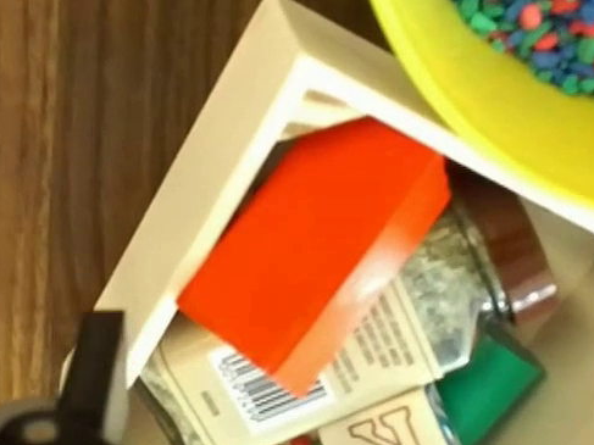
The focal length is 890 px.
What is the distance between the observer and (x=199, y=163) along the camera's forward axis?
8.79 inches

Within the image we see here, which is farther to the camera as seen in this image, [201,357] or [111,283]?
[111,283]

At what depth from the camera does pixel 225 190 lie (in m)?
0.193

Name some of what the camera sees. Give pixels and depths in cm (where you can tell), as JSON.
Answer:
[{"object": "red-orange block", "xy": [317, 244], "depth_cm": 19.3}, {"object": "glass jar", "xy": [404, 337]}, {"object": "box", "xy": [216, 151], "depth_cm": 21.3}]

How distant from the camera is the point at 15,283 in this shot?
0.855ft

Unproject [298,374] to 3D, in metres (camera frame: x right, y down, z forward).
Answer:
(0.000, 0.033, 0.193)

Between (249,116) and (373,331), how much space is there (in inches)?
2.47

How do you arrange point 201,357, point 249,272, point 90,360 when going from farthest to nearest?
point 201,357
point 249,272
point 90,360

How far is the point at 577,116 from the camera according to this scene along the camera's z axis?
0.215 m

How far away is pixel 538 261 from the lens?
0.228 m

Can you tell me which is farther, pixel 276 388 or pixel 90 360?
pixel 276 388

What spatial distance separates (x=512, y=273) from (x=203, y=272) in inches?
3.10

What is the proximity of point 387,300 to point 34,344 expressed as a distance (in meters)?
0.117

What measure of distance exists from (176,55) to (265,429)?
102 millimetres

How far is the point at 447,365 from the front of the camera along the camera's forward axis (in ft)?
0.757

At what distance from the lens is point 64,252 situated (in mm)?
258

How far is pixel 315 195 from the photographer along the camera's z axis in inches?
7.71

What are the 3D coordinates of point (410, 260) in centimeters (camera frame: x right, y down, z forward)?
(2.7, 0.9, 21.8)
